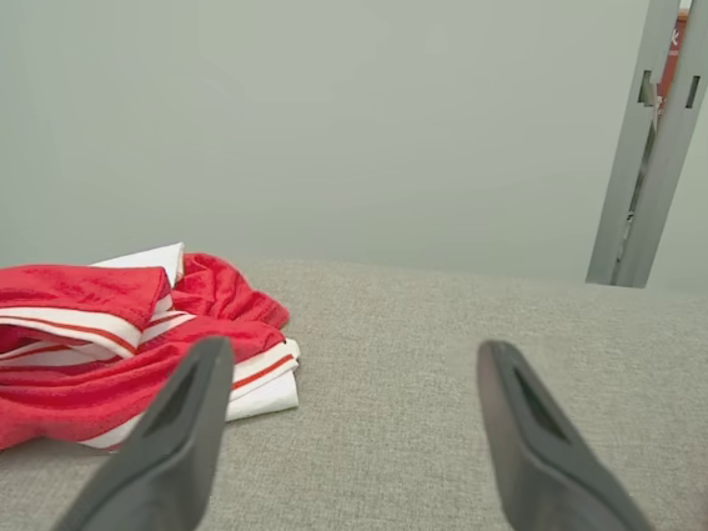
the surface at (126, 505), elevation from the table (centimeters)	15.9
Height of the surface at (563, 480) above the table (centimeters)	15.7
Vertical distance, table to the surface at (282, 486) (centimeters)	0.0
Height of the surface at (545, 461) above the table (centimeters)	15.7
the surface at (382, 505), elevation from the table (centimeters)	0.0
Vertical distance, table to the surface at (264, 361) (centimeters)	2.3
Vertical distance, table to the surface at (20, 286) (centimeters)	7.5
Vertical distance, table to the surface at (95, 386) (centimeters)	3.5
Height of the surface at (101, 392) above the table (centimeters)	3.2
